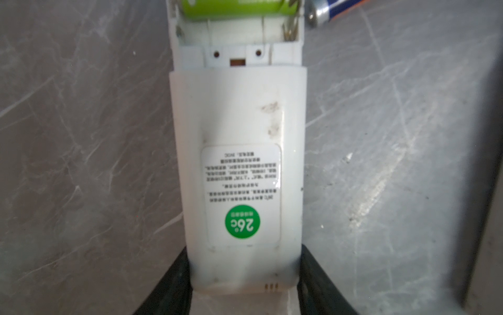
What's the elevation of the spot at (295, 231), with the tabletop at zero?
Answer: Approximately 0.6 in
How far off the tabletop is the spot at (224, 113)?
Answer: Approximately 0.9 in
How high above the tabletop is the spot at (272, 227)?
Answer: Approximately 0.8 in
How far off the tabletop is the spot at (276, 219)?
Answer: Approximately 0.8 in
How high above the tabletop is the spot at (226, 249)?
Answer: Approximately 1.0 in
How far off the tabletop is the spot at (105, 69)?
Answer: Approximately 0.0 in
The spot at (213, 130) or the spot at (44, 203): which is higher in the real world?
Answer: The spot at (213, 130)
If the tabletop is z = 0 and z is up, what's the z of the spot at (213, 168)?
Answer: Approximately 1.0 in
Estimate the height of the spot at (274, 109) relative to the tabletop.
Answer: Approximately 0.7 in
